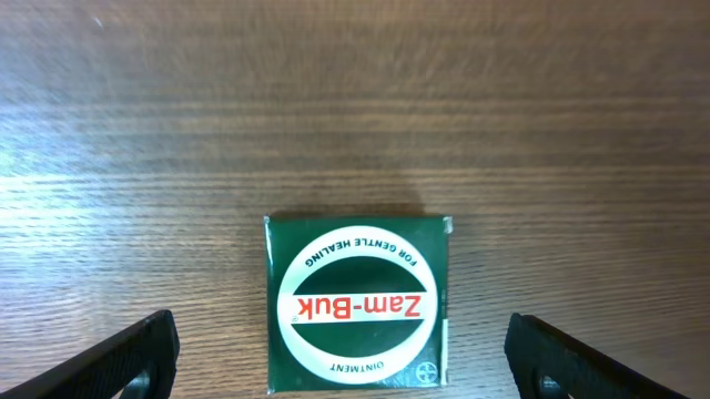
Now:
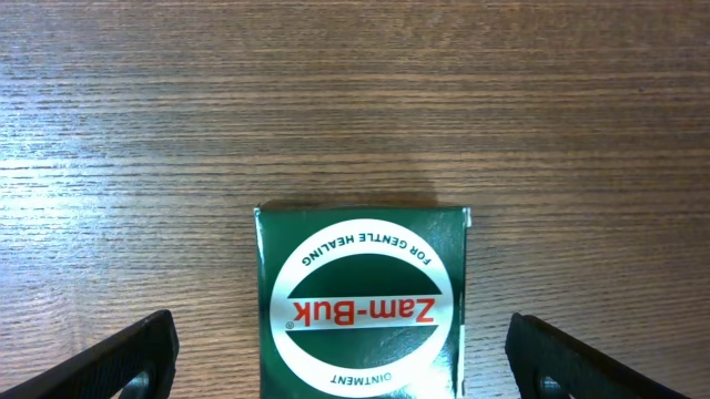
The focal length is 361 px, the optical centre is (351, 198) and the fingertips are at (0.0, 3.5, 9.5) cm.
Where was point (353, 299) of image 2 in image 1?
[349, 296]
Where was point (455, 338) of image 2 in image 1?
[439, 331]
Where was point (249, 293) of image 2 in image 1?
[256, 293]
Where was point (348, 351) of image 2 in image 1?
[345, 342]
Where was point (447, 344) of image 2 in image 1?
[432, 336]
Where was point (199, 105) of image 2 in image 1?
[215, 128]
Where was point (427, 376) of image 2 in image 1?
[415, 365]
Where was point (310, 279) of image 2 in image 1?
[312, 278]
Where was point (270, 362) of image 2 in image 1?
[277, 352]
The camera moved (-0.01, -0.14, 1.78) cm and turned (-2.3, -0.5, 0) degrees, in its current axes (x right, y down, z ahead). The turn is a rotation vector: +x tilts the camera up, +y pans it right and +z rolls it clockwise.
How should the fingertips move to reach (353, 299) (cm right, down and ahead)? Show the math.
Match in image 1: (349, 296)
Lens distortion: small
Corrected for the turn = (349, 296) rotated by (2.3, 0.5, 0) degrees = (352, 281)
Shift in y = 281 - 299 = -18 px
Pixels from centre = 281 - 198 = 83 px
Depth = (focal length · move down - pixels from centre · move ahead) / shift = (361 · (-0.14) - 83 · 1.78) / (-18) = (-50.54 - 147.74) / (-18) = -198.28 / (-18) = 11.0 cm
Right of the camera = (x - centre x) · depth / focal length = (353 - 351) · 11.0 / 361 = 0.1 cm
Down from the camera = (y - centre y) · depth / focal length = (299 - 198) · 11.0 / 361 = 3.1 cm
From the fingertips = (right, down, depth) - fingertips = (0.1, 3.1, 11.0) - (0.0, 3.5, 9.5) = (0.1, -0.4, 1.5) cm
Is that point where the fingertips would close? no
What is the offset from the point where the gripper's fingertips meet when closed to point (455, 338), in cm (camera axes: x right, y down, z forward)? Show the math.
Match in image 1: (439, 331)
Lens distortion: small
Corrected for the turn = (439, 331) rotated by (2.3, 0.5, 0) degrees = (441, 315)
Shift in y = 315 - 338 = -23 px
Pixels from centre = 315 - 198 = 117 px
Depth = (focal length · move down - pixels from centre · move ahead) / shift = (361 · (-0.14) - 117 · 1.78) / (-23) = (-50.54 - 208.26) / (-23) = -258.8 / (-23) = 11.3 cm
Right of the camera = (x - centre x) · depth / focal length = (455 - 351) · 11.3 / 361 = 3.3 cm
Down from the camera = (y - centre y) · depth / focal length = (338 - 198) · 11.3 / 361 = 4.4 cm
From the fingertips = (right, down, depth) - fingertips = (3.3, 4.4, 11.3) - (0.0, 3.5, 9.5) = (3.3, 0.9, 1.8) cm
Is that point where the fingertips would close? maybe
